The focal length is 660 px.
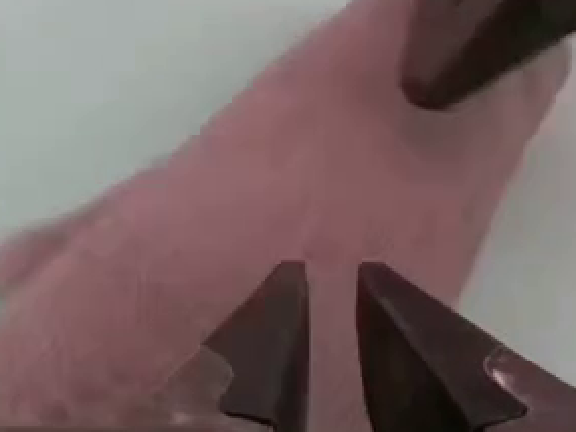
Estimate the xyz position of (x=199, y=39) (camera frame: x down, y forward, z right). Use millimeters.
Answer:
(-68, 248, -34)

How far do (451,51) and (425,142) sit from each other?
0.140ft

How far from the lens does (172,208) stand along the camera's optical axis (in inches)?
6.33

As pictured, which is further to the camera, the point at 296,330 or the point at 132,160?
the point at 132,160

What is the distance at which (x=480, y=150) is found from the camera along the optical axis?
0.617ft

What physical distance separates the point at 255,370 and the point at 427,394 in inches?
0.76

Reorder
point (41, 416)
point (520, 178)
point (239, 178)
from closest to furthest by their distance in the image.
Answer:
point (41, 416)
point (239, 178)
point (520, 178)

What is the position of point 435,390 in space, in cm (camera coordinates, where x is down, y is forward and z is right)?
(1.8, 7.0, 1.5)

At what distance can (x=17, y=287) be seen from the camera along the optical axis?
0.527ft

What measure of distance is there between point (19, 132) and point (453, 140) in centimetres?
13.0

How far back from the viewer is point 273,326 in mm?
81

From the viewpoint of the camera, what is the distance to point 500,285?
8.52 inches

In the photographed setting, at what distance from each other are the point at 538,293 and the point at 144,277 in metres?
0.14

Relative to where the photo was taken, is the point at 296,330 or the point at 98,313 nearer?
the point at 296,330

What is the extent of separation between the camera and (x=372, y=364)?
0.310 ft

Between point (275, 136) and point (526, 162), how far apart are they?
12.6 cm

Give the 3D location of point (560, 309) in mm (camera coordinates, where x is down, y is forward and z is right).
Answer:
(30, 217, 89)

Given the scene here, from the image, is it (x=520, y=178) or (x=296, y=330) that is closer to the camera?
(x=296, y=330)

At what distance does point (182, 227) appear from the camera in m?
0.16

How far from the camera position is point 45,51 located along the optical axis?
221 millimetres

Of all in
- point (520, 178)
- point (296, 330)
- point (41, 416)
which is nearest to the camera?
point (296, 330)

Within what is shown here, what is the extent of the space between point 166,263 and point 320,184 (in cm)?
4.5

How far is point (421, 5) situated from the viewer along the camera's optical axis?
148 millimetres
